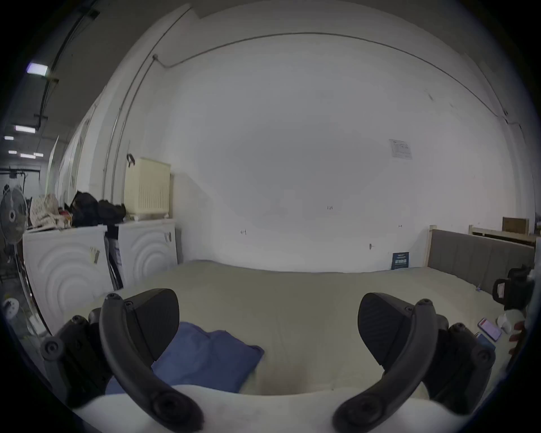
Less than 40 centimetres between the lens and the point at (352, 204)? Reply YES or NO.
NO
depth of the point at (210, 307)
~59.1 centimetres
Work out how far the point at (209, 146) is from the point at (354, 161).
~120.0 centimetres
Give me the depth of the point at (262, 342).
~41.5 centimetres
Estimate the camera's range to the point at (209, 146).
~124.8 centimetres
